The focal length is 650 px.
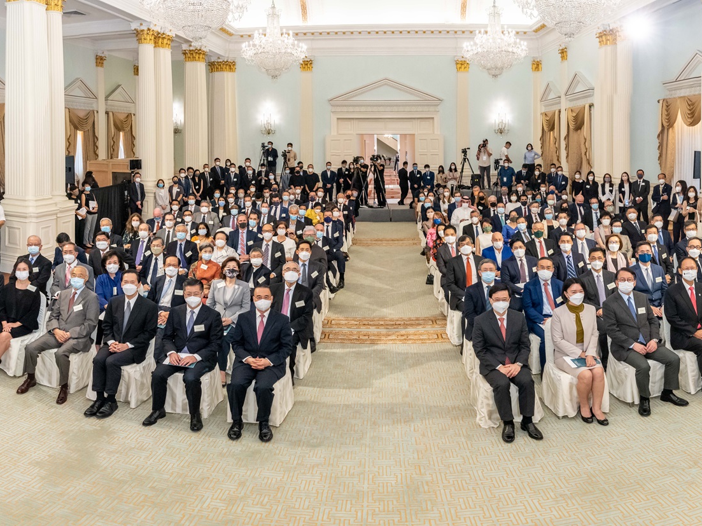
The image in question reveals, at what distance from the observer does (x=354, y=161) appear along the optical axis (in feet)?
65.5

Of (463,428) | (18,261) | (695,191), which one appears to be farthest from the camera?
(695,191)

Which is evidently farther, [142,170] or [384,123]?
[384,123]

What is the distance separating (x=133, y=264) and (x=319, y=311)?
2976 mm

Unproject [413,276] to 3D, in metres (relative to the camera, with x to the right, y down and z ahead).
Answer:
(1.22, 0.26, 12.58)

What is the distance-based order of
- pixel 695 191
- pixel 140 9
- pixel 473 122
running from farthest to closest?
1. pixel 473 122
2. pixel 140 9
3. pixel 695 191

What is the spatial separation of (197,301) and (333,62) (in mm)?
18281

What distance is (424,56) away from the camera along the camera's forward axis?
2287cm

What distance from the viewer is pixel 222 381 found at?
6849 millimetres

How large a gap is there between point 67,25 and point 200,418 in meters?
16.1

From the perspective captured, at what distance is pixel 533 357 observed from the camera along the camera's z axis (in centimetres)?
713

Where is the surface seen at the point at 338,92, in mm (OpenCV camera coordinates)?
(-433, -6077, 23250)

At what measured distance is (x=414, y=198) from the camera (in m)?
19.8

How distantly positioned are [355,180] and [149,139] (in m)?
6.24

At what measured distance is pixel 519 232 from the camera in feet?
34.8

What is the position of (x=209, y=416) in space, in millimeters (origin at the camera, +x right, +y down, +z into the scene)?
(-1350, 1481, 6370)

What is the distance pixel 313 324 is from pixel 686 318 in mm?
4401

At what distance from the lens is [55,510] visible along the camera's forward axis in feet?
15.5

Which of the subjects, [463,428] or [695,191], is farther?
[695,191]

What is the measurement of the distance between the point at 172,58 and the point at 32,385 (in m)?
20.0

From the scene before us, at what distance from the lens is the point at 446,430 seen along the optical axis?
593cm

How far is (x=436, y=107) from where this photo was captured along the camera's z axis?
75.8 ft

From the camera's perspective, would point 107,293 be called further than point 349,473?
Yes
